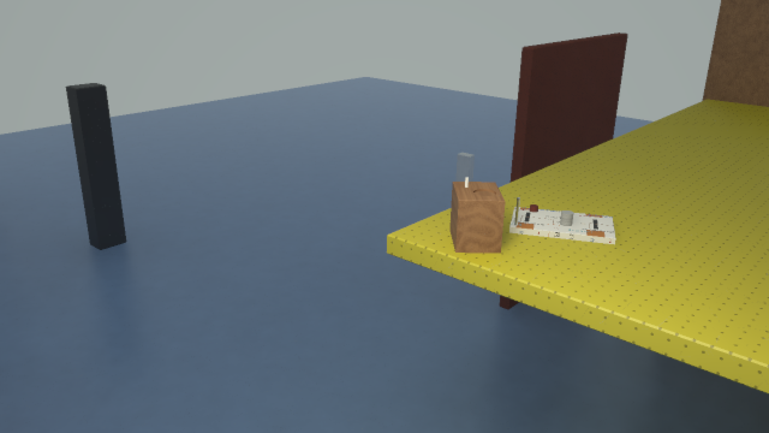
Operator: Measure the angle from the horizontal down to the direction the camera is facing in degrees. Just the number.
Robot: 21
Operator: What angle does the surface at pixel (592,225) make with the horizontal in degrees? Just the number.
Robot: 0
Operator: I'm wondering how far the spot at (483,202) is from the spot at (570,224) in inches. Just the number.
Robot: 6.6
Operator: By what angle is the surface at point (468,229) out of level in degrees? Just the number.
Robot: 90
